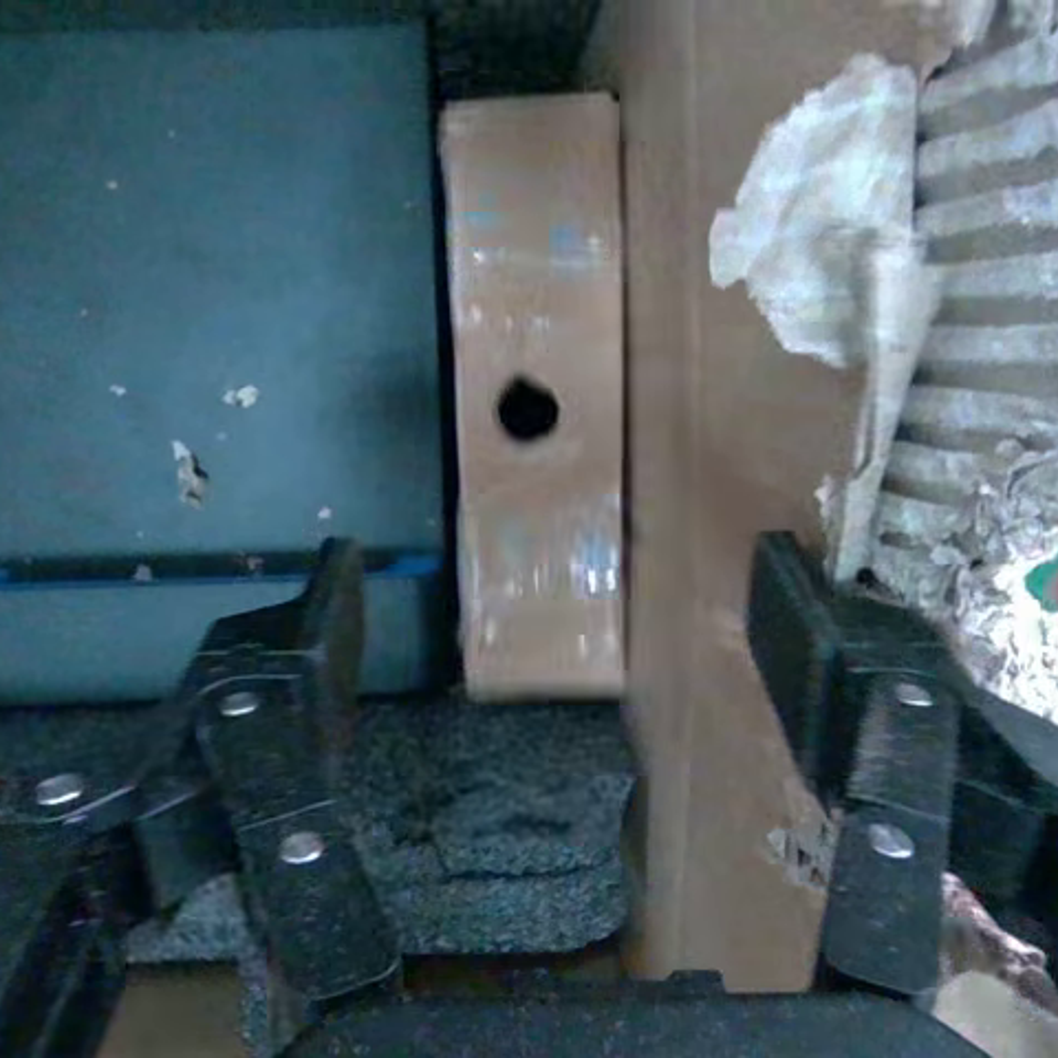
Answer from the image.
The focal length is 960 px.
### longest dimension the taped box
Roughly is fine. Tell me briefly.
About 6 in.

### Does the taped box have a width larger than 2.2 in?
no

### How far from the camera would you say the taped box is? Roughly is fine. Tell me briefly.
Roughly 9 in from the viewpoint.

